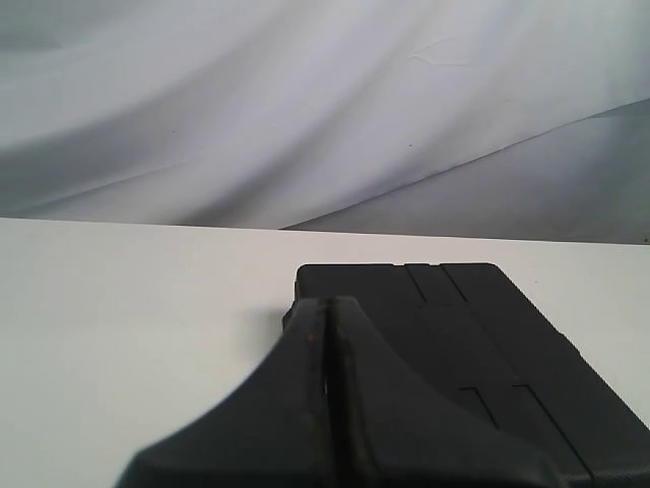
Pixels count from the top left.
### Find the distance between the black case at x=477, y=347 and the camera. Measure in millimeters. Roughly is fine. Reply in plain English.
Roughly 371 millimetres.

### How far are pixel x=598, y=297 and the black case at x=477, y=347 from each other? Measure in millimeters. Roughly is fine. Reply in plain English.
Roughly 280 millimetres.

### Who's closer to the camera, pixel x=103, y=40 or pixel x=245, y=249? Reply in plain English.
Pixel x=245, y=249 is closest.

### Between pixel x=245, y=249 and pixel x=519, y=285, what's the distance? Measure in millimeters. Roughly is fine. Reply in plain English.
Somewhere around 340 millimetres.

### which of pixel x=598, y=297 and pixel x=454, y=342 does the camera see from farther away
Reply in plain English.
The more distant is pixel x=598, y=297.

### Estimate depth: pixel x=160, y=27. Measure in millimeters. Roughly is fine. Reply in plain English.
About 776 millimetres from the camera.

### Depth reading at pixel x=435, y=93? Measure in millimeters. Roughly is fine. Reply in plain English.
883 millimetres or so.

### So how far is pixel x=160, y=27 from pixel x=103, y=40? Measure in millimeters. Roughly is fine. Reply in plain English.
Around 87 millimetres.

